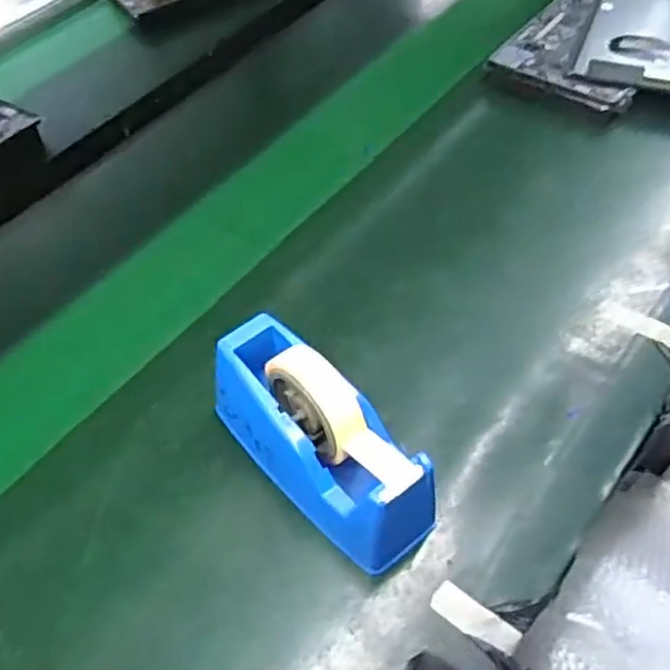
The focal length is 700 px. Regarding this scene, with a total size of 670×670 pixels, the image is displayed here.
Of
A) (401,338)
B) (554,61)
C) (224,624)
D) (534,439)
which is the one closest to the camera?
(224,624)

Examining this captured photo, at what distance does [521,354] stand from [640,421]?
12.1 centimetres

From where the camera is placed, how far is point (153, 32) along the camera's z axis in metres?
1.06

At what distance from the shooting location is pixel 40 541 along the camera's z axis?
52.3 centimetres

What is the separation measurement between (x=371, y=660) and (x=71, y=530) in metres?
0.25

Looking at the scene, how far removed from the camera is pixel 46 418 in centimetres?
60.0

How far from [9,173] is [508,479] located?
2.224ft

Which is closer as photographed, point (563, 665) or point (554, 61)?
point (563, 665)

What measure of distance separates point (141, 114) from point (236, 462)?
56.1cm

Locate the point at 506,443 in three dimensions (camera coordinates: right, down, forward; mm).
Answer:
(143, 94, 592)

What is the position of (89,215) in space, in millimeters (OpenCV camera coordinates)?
(-327, -155, 914)

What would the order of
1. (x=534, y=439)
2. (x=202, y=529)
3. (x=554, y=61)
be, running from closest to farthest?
(x=202, y=529) → (x=534, y=439) → (x=554, y=61)

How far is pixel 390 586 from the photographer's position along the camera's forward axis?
0.51m

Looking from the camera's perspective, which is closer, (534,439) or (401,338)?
(534,439)

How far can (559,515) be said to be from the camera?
53.9 centimetres

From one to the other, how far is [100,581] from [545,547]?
1.099ft

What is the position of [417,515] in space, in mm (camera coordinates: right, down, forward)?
(58, 131, 495)

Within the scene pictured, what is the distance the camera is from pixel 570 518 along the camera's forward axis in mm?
539

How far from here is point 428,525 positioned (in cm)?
51.6

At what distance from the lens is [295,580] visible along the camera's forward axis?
1.681 feet

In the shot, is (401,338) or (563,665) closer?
(563,665)

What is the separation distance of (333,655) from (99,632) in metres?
0.17

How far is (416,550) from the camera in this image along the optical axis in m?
0.52
